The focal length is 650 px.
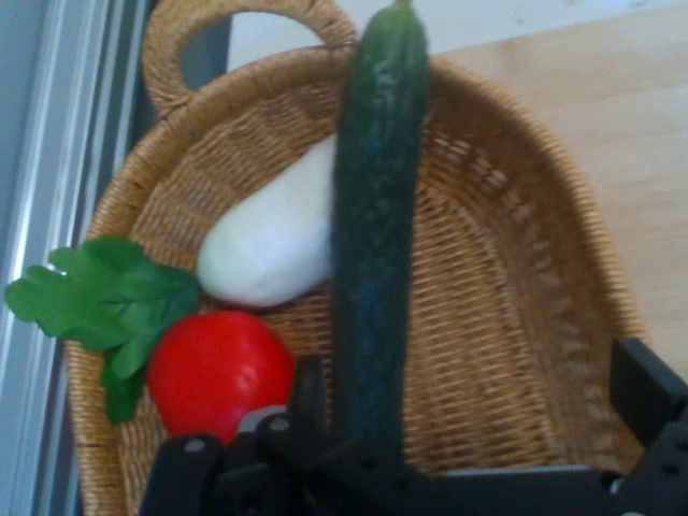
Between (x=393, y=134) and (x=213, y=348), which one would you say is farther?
(x=213, y=348)

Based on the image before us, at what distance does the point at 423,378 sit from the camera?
33.7 cm

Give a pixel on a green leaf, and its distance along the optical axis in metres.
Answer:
[98,296], 0.319 metres

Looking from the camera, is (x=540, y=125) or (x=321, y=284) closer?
(x=540, y=125)

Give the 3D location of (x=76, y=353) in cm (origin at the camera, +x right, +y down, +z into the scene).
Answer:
(-13.0, 4.7, 31.8)

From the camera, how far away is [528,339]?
12.78 inches

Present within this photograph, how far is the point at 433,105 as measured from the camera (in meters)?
0.322

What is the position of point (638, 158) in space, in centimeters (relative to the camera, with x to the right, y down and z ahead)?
(14.9, -5.0, 33.4)

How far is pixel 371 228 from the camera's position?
0.871 feet

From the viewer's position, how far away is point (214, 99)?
33.1 cm

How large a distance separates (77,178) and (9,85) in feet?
0.282

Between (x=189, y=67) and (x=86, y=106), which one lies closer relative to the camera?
(x=189, y=67)

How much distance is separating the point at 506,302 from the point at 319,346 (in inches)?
4.05

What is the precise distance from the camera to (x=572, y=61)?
0.355 meters

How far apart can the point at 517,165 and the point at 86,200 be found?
0.314 metres

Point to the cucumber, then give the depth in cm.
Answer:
(376,247), 26.6 cm

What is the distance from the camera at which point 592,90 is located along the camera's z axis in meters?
0.348

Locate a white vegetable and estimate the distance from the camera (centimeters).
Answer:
[274,238], 31.5 centimeters

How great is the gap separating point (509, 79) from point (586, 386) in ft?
0.561

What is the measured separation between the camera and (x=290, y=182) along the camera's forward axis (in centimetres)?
32.3
